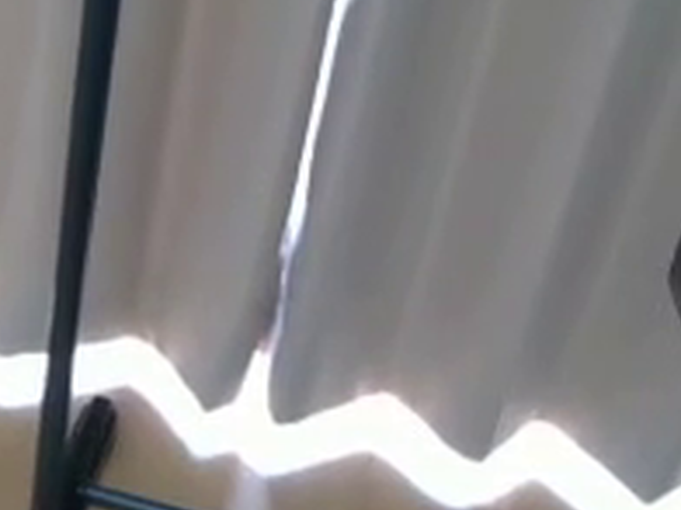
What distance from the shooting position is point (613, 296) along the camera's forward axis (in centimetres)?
104.3

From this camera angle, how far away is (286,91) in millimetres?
953

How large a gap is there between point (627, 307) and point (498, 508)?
0.759 ft

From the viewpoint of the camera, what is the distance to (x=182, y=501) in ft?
3.385

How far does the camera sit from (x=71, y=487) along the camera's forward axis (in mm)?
984

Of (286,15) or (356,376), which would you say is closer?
(286,15)

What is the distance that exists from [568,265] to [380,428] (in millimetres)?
254

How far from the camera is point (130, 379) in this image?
1.139m

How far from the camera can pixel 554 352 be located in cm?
108.2

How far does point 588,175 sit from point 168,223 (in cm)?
38.0

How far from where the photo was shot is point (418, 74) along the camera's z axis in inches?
37.21

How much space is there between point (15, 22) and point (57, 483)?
0.398m

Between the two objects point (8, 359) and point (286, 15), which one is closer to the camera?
point (286, 15)

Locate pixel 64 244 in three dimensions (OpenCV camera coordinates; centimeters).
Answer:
(-18.5, -0.7, 74.5)

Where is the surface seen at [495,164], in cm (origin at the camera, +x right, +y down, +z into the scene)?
(12.5, -7.5, 98.1)

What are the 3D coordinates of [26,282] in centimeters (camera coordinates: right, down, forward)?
(-30.8, 2.7, 108.3)

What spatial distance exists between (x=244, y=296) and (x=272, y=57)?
238 millimetres

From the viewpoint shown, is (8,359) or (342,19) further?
(8,359)

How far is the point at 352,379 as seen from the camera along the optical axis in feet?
3.681

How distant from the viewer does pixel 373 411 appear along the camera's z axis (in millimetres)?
1139

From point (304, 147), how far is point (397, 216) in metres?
0.106
